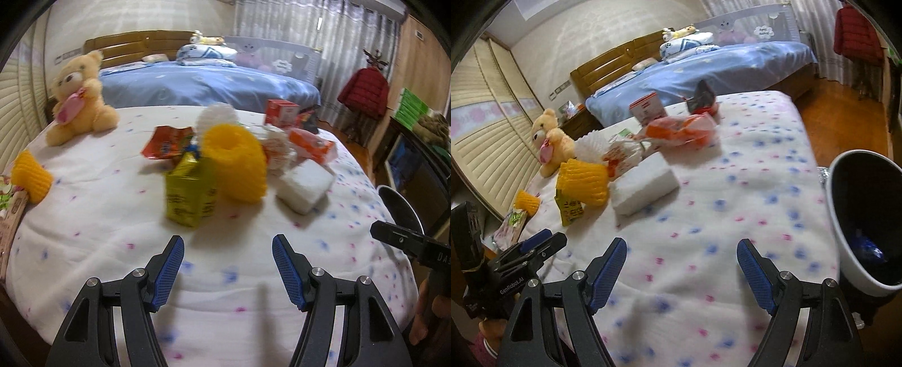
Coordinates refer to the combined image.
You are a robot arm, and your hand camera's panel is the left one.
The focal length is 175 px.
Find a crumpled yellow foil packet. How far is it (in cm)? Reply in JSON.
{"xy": [187, 195], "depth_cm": 14.8}
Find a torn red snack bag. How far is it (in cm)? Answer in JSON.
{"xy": [166, 142], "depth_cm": 23.6}
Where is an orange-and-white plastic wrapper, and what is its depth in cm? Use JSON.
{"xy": [313, 145], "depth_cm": 27.0}
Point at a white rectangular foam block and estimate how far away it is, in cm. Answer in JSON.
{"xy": [306, 185], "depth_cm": 19.3}
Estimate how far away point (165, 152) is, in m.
0.231
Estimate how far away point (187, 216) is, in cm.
16.1
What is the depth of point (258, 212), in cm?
19.6
